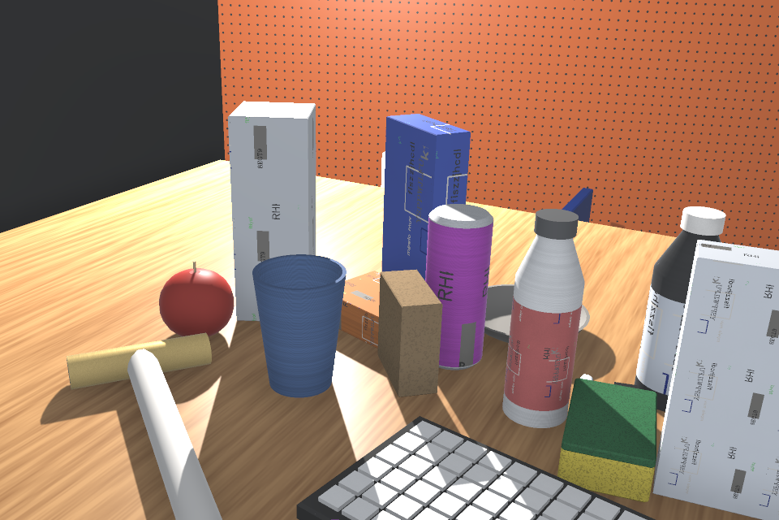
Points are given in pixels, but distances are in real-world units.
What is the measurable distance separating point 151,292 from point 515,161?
2.225 meters

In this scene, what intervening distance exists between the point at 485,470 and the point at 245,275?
316 mm

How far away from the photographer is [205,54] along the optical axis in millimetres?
1220

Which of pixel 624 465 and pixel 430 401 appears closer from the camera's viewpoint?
pixel 624 465

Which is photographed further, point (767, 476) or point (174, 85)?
point (174, 85)

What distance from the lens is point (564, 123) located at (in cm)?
281.3

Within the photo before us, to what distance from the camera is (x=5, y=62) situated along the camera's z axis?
0.909 meters

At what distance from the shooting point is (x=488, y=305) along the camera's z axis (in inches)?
30.49

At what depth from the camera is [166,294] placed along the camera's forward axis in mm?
684

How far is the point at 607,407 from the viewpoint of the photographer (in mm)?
560

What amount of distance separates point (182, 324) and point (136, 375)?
86 millimetres

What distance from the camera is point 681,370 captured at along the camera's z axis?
48.9 cm

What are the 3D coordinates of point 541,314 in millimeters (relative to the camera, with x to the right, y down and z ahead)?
(108, 39, 560)

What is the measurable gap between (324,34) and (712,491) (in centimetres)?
247.7

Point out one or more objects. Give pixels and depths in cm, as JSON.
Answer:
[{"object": "sponge", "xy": [610, 439], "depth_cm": 52.2}, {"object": "bottle", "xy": [544, 324], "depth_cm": 56.2}]

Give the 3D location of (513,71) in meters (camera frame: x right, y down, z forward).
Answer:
(0.434, -0.661, 2.759)

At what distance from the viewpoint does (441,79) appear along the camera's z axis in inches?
109.72

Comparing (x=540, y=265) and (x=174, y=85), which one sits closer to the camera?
(x=540, y=265)
